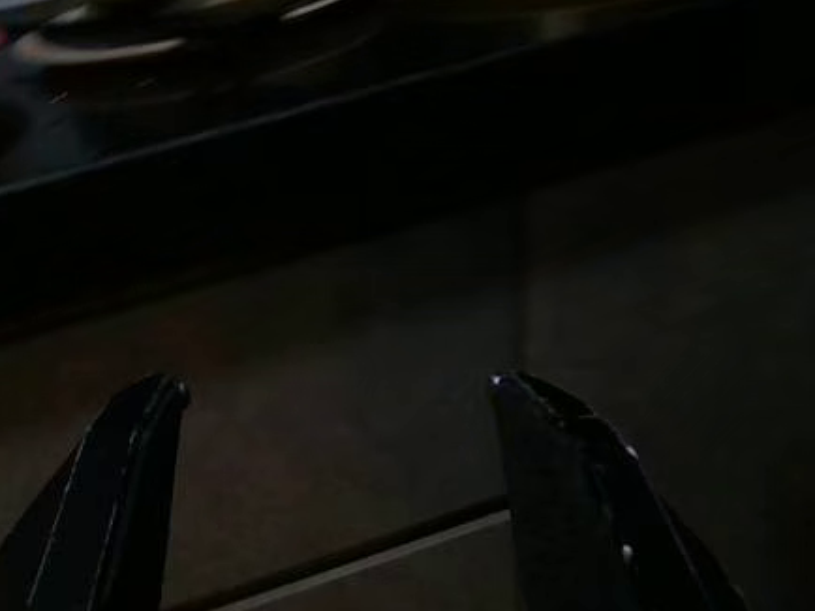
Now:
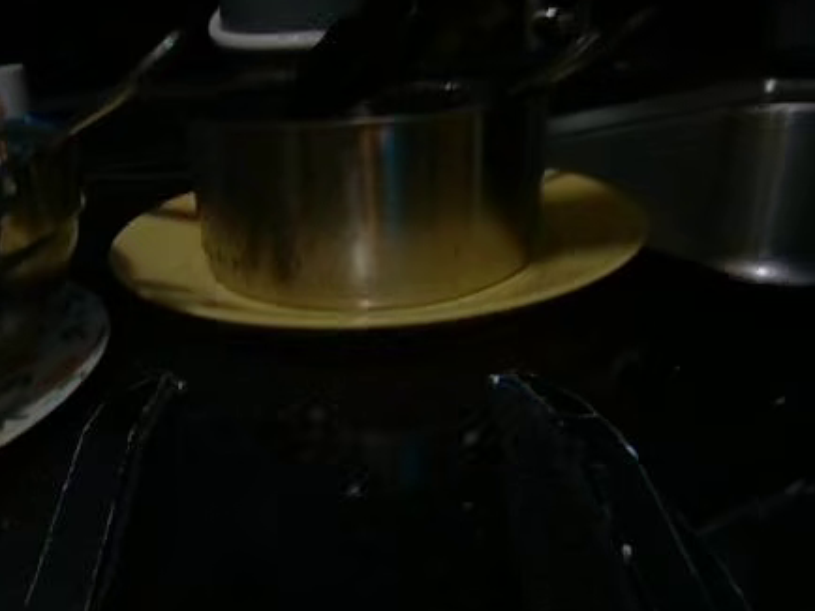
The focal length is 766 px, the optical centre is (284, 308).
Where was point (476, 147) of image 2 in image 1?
out of view
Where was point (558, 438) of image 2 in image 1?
on the gripper
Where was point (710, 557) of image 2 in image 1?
on the gripper
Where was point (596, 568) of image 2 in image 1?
on the gripper
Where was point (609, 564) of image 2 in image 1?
on the gripper
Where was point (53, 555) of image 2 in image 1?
on the gripper
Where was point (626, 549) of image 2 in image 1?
on the gripper
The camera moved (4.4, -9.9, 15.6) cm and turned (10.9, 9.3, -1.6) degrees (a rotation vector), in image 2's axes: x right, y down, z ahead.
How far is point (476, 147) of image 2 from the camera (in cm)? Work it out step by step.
Match in image 1: out of view, so can't triangulate
Depth ≈ 25.2 cm
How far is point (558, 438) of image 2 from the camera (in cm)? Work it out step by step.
Match in image 1: it moves with the camera, so can't triangulate
Depth ≈ 8.0 cm
